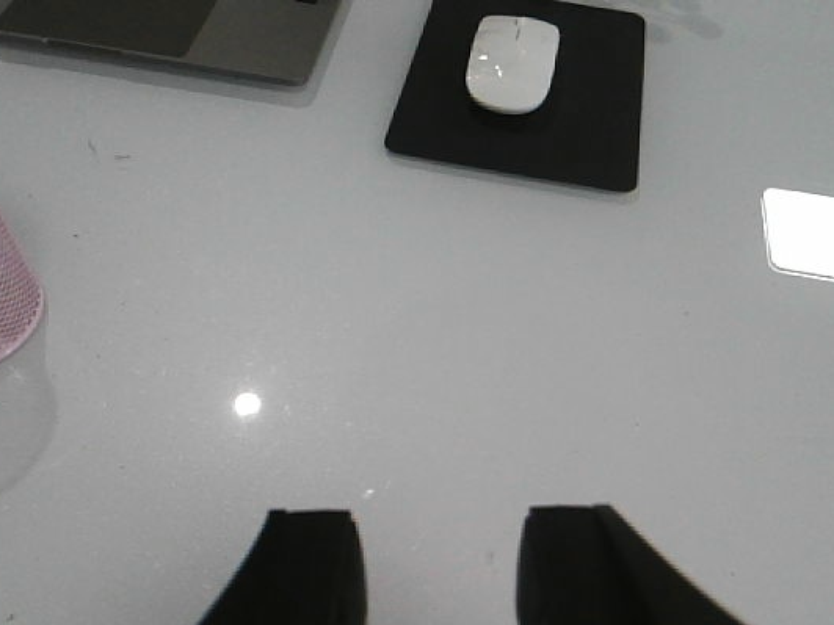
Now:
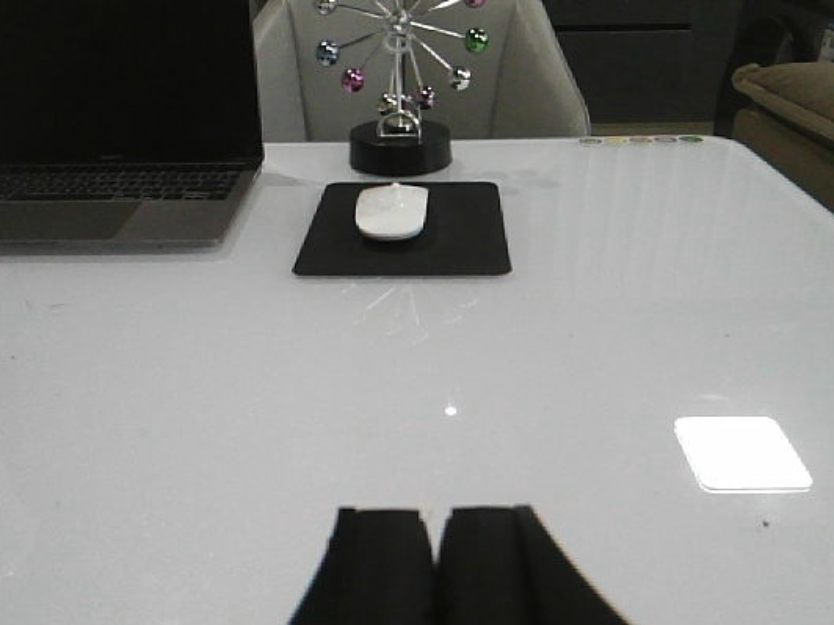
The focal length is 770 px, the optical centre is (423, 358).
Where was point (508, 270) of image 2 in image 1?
[634, 185]
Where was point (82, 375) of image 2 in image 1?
[149, 276]
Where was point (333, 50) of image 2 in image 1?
out of view
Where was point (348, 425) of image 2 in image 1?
[425, 406]
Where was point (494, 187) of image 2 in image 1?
[641, 25]
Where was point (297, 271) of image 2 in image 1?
[389, 145]
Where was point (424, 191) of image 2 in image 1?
[555, 35]
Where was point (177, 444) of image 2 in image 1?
[245, 400]
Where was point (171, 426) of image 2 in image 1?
[240, 374]
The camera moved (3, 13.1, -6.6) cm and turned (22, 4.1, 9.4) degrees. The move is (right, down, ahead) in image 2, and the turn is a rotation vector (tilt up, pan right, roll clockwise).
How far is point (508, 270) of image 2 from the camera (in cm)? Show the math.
Match in image 1: (634, 185)
Lens distortion: small
Without the rotation = (634, 185) rotated by (-22, -4.1, -9.4) degrees = (566, 457)
Parallax in y = 457 − 270 = 187 px
Pixels from centre = 457 − 358 = 99 px
Depth = (focal length × move down − pixels from centre × move ahead) ÷ parallax = (770 × 13.1 − 99 × (-6.6)) ÷ 187 = (10087 − (-653.4)) ÷ 187 = 10740.4 ÷ 187 = 57.4 cm
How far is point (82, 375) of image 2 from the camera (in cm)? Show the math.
Match in image 1: (149, 276)
Lens distortion: small
Without the rotation = (149, 276) rotated by (-22, -4.1, -9.4) degrees = (85, 634)
Parallax in y = 634 − 375 = 259 px
Pixels from centre = 634 − 358 = 276 px
Depth = (focal length × move down − pixels from centre × move ahead) ÷ parallax = (770 × 13.1 − 276 × (-6.6)) ÷ 259 = (10087 − (-1821.6)) ÷ 259 = 11908.6 ÷ 259 = 46.0 cm
